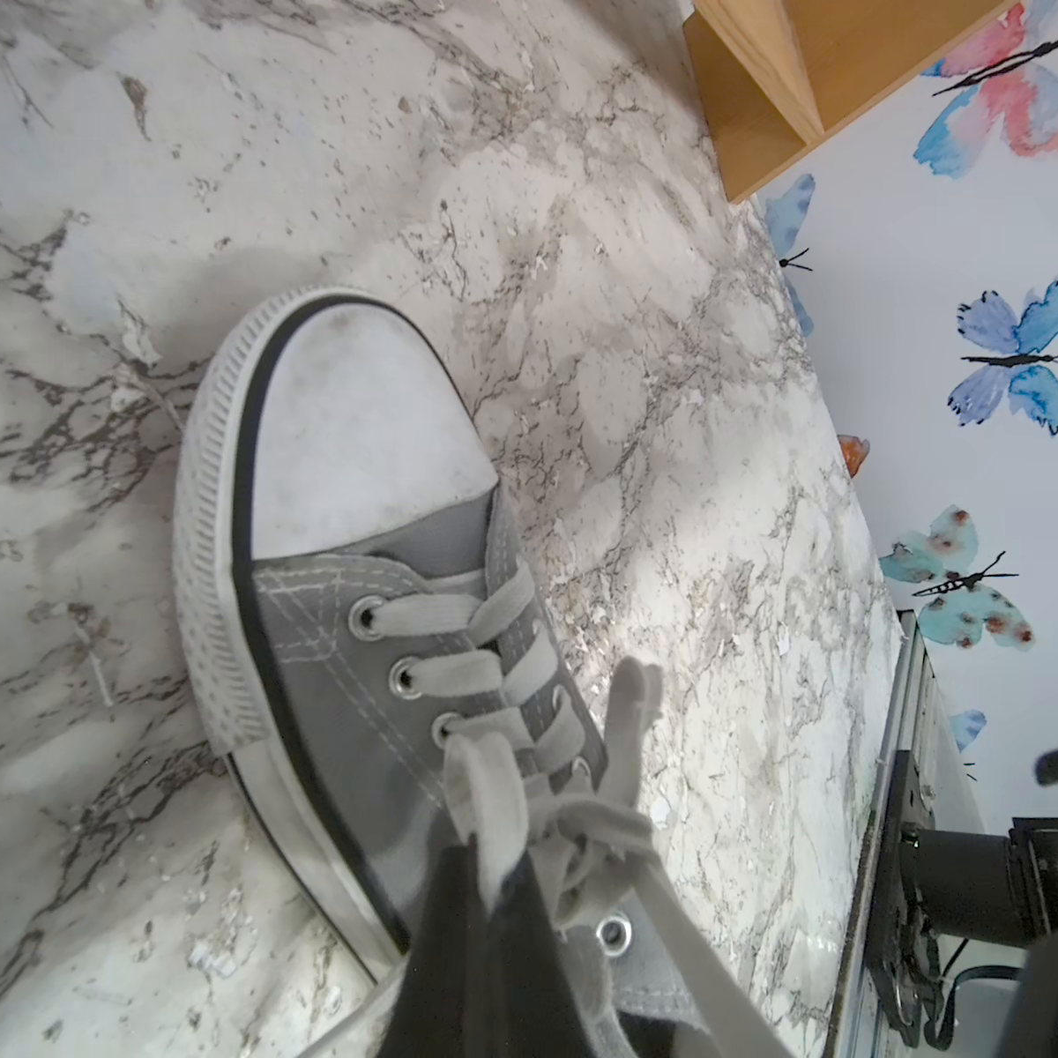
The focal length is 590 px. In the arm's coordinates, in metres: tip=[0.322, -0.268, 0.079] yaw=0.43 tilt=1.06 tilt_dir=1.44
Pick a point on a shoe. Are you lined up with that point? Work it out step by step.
Shoe: at (401, 725)
Where the gripper would land if it went straight down: (341, 854)
Gap right in the image ~ 0.010 m
Gap up in the image ~ 0.024 m
Image right, in the arm's axes = (cos(yaw), sin(yaw)) = (cos(0.43), sin(0.43)) = (0.909, 0.417)
Image up, in the arm's axes = (-sin(yaw), cos(yaw)) = (-0.417, 0.909)
Move = gap right * image right + gap up * image up = 0.010 * (0.909, 0.417) + 0.024 * (-0.417, 0.909) = (-0.001, 0.026) m
Goal = tip + move = (0.322, -0.268) + (-0.001, 0.026) = (0.321, -0.242) m
Length of the move = sqrt((-0.001)**2 + 0.026**2) = 0.026 m
Lined up (within 0.02 m)? 0.026 >= 0.02, so no
